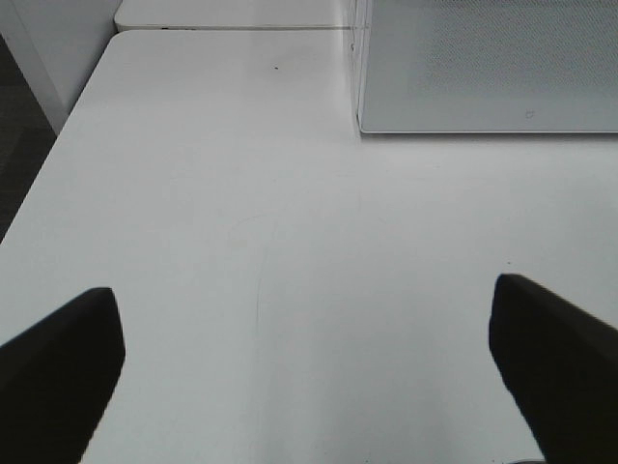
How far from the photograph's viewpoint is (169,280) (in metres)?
0.407

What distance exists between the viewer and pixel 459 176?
1.585ft

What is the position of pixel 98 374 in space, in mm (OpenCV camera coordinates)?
(-47, 37, 109)

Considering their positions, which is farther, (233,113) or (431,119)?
(233,113)

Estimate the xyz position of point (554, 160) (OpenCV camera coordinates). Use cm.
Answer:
(25.4, -5.1, 49.3)

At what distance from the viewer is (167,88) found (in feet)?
1.973

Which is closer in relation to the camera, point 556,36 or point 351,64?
point 556,36

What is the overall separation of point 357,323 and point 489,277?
120mm

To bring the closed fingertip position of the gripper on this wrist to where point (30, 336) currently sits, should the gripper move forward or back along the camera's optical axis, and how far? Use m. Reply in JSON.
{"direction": "back", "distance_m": 0.028}

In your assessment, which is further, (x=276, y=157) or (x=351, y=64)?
(x=351, y=64)

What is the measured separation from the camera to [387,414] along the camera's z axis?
0.331 metres

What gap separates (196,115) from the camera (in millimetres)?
563

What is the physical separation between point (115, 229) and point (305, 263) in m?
0.182

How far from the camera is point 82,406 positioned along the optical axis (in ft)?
0.336

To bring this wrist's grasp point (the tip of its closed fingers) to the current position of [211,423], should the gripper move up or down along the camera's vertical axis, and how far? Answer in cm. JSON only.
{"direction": "down", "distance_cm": 11.4}

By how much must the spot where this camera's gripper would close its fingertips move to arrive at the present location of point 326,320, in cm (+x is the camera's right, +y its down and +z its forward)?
(1.6, 5.6, 25.9)

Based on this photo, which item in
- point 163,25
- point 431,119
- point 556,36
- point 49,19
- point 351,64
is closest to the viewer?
point 556,36

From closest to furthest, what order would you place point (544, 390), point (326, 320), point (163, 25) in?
point (544, 390)
point (326, 320)
point (163, 25)

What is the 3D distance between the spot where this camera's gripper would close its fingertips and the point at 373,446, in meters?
0.237

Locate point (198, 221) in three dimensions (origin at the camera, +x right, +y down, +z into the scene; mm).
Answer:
(-103, 10, 452)

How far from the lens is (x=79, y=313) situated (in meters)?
0.102

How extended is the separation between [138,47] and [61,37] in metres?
0.117

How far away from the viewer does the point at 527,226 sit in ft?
1.434

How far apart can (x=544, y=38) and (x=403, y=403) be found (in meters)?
0.330

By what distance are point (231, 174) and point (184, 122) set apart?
109 mm

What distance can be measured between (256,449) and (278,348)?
0.233 ft

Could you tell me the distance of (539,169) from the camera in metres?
0.485
